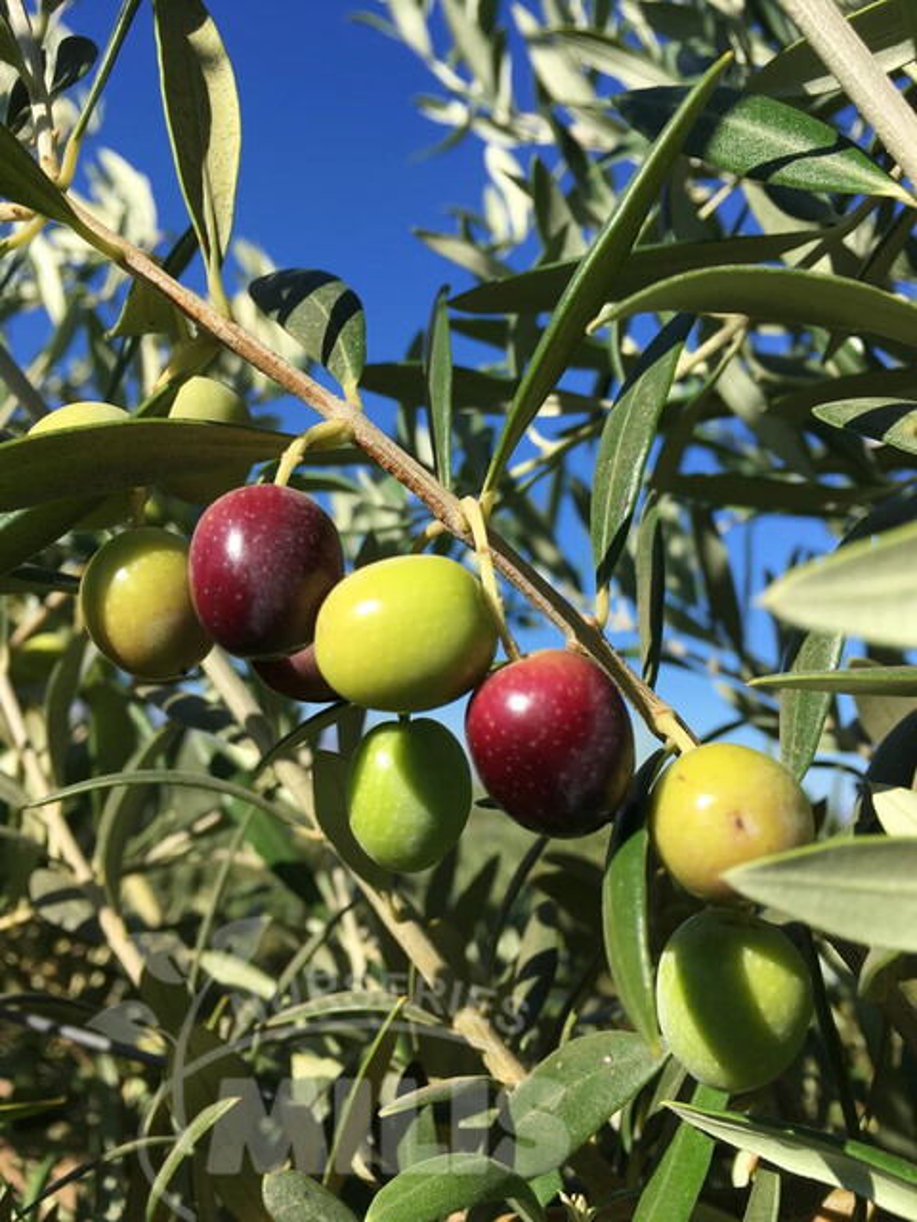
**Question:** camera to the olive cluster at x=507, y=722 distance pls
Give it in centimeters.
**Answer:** Roughly 20.7 cm

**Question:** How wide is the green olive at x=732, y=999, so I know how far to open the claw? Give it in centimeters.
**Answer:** Roughly 1.8 cm

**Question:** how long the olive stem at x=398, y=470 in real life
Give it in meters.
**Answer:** Roughly 0.101 m

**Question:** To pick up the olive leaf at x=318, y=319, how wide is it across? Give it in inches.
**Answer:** Roughly 0.4 in

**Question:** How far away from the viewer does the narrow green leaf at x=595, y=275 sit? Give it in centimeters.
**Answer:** Roughly 21.1 cm

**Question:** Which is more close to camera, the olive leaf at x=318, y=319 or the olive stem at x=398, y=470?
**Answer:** The olive stem

